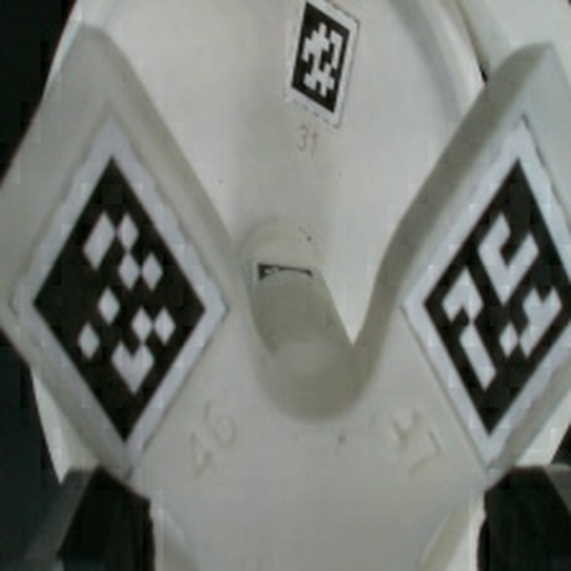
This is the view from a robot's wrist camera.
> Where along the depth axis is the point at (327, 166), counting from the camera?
181 mm
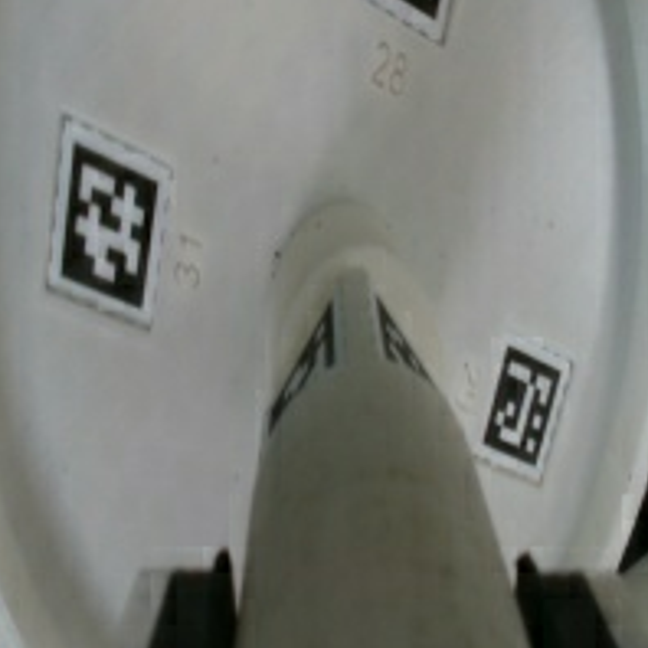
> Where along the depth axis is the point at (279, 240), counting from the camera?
138 mm
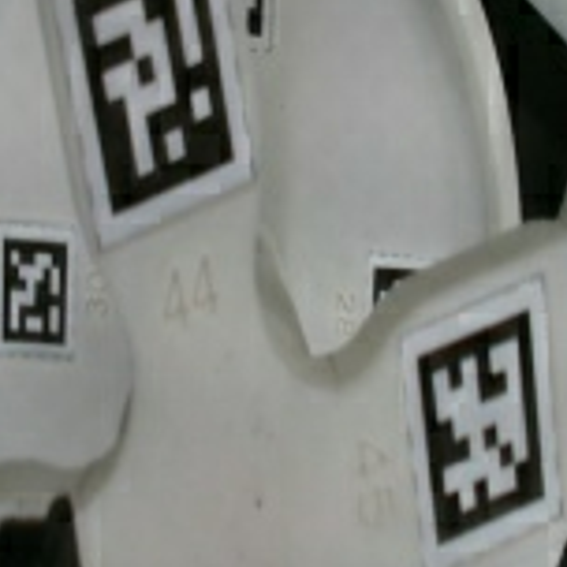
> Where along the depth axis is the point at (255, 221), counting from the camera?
96 mm
